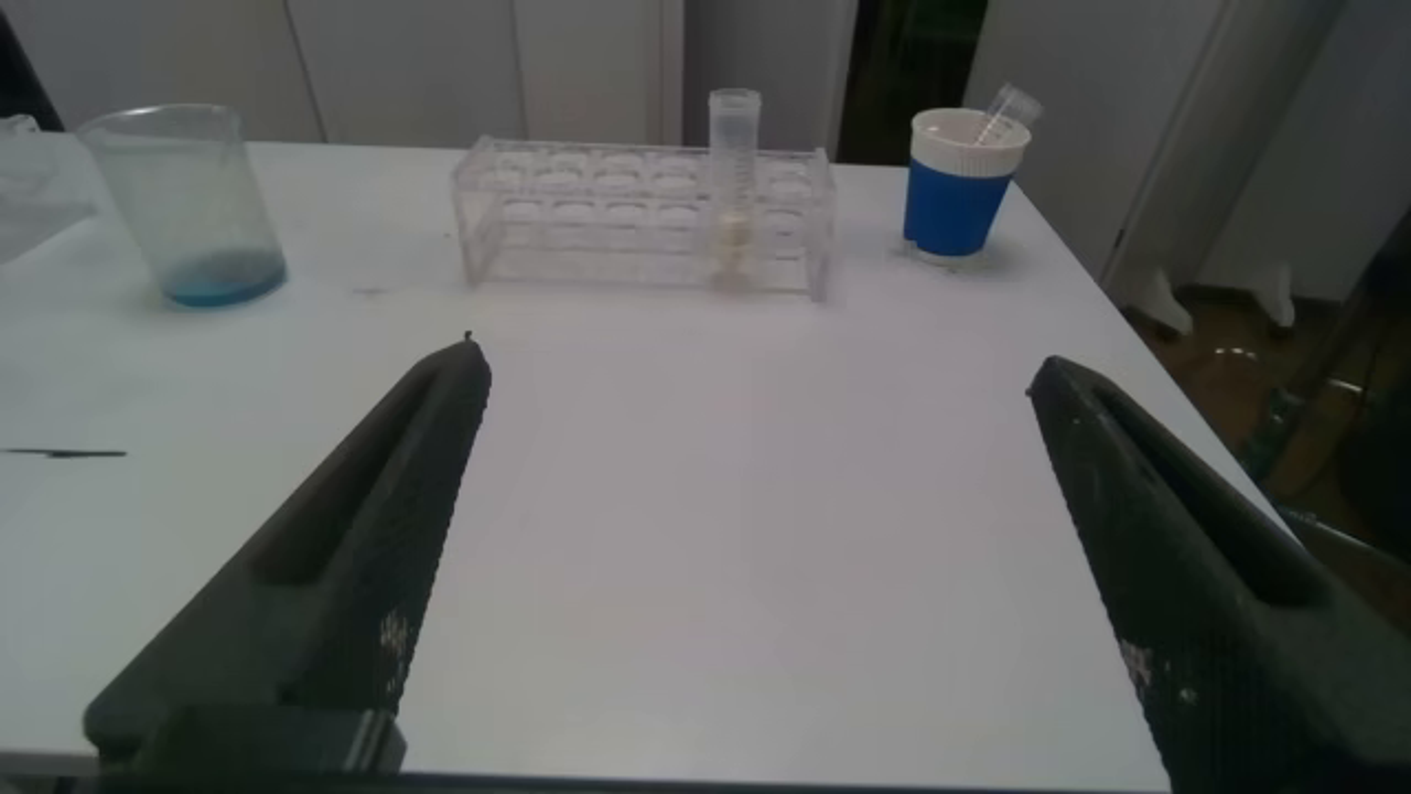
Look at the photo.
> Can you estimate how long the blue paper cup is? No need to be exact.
0.10 m
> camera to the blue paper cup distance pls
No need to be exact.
0.48 m
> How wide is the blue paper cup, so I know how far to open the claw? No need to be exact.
0.06 m
